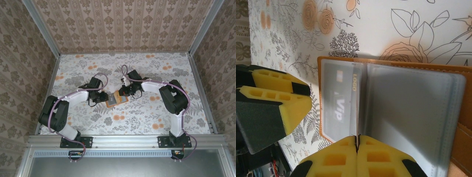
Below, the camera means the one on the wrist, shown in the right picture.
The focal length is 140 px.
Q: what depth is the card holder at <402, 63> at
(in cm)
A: roughly 10.4 cm
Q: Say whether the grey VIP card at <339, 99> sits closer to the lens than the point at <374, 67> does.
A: no
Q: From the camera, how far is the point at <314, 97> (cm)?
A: roughly 20.5 cm
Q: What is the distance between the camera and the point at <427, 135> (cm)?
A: roughly 9.1 cm
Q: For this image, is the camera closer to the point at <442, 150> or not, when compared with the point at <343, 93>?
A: yes
